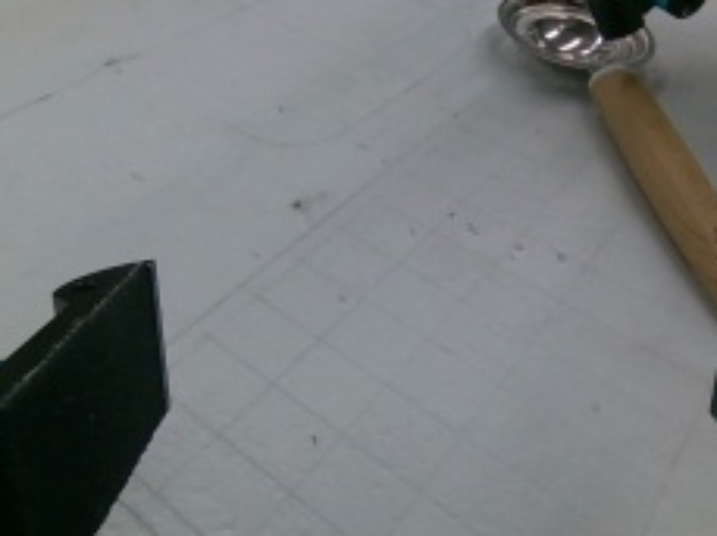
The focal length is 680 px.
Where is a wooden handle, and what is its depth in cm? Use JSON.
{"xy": [693, 214], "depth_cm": 23.0}
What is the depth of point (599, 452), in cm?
17.4
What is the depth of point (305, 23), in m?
0.33
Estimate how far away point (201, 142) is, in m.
0.25
